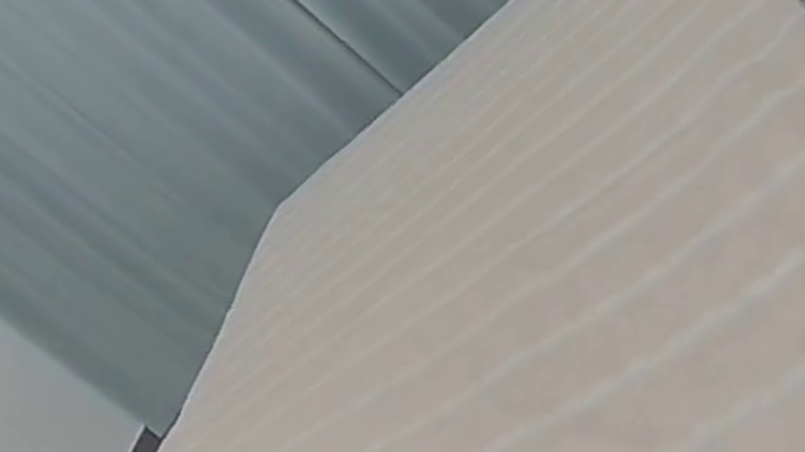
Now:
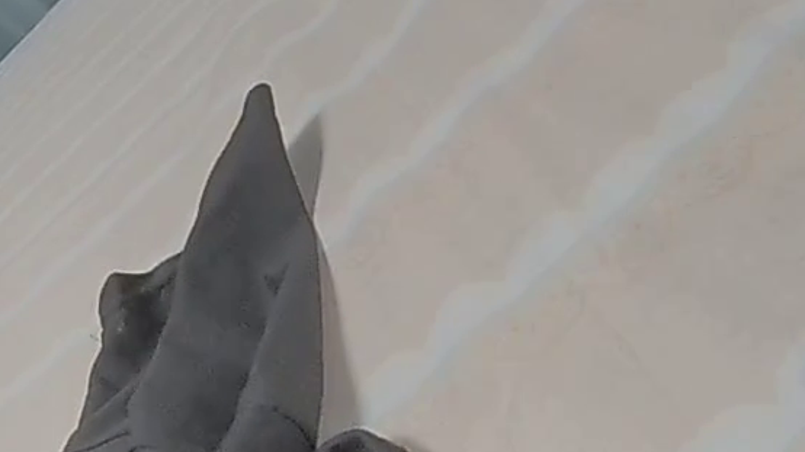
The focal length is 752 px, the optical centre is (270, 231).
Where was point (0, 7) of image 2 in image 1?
[415, 31]
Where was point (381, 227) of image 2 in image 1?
out of view
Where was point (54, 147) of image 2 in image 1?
[551, 160]
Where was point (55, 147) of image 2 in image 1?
[552, 160]
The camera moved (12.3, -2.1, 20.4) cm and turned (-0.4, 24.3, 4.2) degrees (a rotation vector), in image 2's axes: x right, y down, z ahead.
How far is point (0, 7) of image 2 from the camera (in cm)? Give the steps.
Same point in image 1: (415, 31)
Lens distortion: too large to triangulate
Depth by eye ≈ 147.5 cm
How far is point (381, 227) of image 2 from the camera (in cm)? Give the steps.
Same point in image 1: out of view, so can't triangulate
Depth by eye ≈ 24.6 cm
